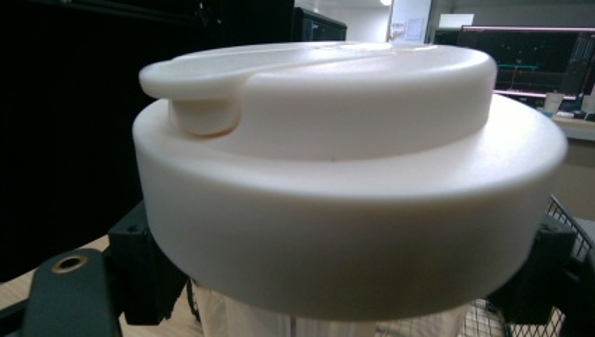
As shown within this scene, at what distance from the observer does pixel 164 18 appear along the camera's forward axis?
1.212 m

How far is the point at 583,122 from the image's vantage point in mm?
1285

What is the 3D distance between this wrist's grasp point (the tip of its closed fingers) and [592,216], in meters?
1.738

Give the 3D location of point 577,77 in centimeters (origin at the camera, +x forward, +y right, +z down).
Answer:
(153.6, 142.0, -45.7)

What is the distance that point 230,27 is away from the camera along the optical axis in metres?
1.427

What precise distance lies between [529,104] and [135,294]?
198.5cm

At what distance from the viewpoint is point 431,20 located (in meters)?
3.421

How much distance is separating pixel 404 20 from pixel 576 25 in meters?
2.192

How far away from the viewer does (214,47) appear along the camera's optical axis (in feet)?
4.663

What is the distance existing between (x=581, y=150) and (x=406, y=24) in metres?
2.715

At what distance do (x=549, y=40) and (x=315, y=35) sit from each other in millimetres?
1194

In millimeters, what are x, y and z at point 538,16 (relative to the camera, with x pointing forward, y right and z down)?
(2798, 2227, -1404)

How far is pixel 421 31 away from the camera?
3.466 m

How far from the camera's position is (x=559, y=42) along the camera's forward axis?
1.537 meters

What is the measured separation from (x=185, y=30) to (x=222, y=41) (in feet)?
0.538

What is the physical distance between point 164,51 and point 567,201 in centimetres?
183.6

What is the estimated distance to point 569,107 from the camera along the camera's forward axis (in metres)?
1.516

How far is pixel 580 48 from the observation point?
1.511 metres

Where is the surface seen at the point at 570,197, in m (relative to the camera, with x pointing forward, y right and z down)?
(1.313, 1.186, 0.126)
